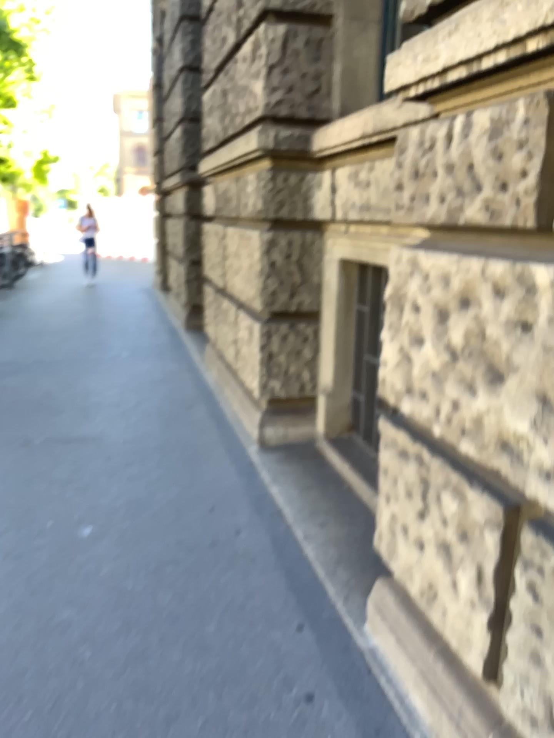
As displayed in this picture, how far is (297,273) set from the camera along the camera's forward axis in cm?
349

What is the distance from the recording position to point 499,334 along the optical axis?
4.23 ft

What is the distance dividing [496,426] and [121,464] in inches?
103

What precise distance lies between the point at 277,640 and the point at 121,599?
0.61 metres

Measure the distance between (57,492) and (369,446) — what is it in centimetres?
161

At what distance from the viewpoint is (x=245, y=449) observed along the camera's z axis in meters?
3.71

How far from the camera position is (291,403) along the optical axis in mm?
3676

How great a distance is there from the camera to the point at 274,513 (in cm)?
293

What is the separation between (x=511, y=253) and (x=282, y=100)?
2.31 m

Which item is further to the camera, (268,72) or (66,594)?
(268,72)

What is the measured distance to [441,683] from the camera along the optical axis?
1.60m

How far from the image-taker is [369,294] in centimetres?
327

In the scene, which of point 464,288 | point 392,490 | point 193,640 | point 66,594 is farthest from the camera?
point 66,594

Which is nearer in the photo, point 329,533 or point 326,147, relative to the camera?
point 329,533

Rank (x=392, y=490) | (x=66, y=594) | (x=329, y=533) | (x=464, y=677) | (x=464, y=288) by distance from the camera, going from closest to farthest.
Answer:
1. (x=464, y=288)
2. (x=464, y=677)
3. (x=392, y=490)
4. (x=66, y=594)
5. (x=329, y=533)

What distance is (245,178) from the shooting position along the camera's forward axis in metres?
3.80

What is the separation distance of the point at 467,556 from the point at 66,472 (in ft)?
8.23

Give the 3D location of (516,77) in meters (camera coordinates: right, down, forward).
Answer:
(0.47, -0.58, 1.25)

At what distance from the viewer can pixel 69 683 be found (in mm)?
1878

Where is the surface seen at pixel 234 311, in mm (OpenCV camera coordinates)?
(-295, -368, 4164)

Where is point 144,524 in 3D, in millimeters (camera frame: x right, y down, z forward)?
(-601, 709, 2818)

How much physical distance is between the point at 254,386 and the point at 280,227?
95 cm

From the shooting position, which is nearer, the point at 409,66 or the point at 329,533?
the point at 409,66
